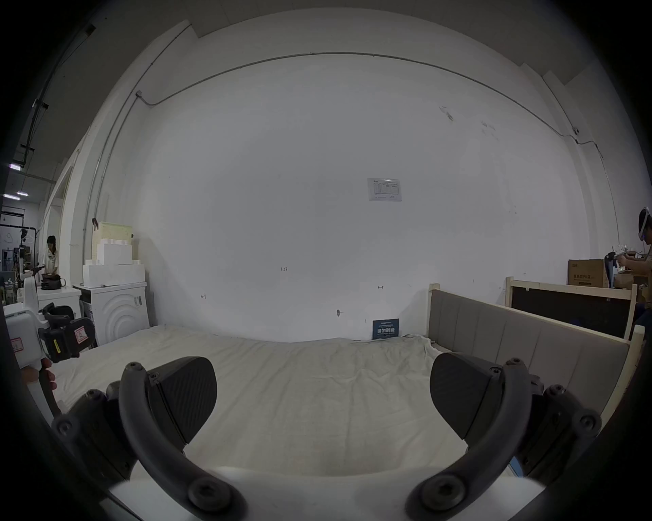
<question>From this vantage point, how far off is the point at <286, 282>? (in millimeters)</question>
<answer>1209 millimeters</answer>
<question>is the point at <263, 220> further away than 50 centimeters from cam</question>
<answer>yes</answer>
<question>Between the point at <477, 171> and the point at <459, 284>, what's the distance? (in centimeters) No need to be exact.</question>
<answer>95 centimeters</answer>
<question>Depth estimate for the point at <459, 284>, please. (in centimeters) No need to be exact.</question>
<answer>117 centimeters</answer>
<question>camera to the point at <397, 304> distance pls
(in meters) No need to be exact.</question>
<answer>1.18 meters</answer>
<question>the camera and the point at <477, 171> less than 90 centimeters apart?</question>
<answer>no</answer>
